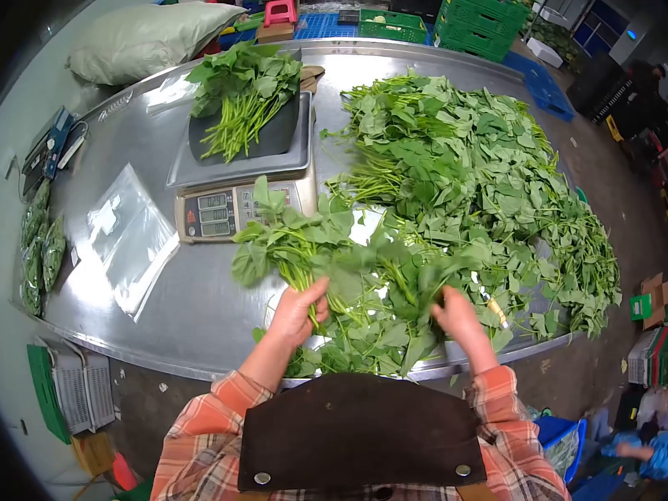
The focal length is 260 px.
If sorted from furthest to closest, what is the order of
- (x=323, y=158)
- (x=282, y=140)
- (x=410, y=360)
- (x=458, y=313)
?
(x=323, y=158) → (x=282, y=140) → (x=410, y=360) → (x=458, y=313)

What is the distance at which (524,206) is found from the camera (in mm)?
441

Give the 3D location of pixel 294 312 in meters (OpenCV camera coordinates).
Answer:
(-0.056, 0.086, 0.348)

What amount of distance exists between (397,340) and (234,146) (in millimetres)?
498

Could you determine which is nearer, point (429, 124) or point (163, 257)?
point (429, 124)

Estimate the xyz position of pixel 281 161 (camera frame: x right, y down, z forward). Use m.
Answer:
(-0.107, -0.177, 0.487)

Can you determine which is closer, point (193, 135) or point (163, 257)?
point (193, 135)

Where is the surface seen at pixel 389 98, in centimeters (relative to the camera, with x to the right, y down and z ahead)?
(10.6, -31.2, 45.0)

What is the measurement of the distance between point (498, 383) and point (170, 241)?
73.2 cm

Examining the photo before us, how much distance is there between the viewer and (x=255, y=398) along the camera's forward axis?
0.297 meters

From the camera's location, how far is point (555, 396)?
0.962 m

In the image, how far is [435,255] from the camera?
0.527m

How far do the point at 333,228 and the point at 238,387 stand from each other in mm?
353

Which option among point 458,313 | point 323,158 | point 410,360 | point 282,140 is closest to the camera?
point 458,313

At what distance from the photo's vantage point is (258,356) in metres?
0.327

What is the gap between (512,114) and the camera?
49.2cm

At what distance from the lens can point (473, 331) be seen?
1.162 ft

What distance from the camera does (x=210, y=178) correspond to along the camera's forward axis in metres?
0.489

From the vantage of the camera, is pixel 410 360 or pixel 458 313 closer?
pixel 458 313

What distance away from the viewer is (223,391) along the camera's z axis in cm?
28.6

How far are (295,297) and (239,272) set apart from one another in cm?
16.0

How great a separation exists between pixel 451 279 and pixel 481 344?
181mm

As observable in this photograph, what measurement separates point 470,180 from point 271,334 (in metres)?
0.476
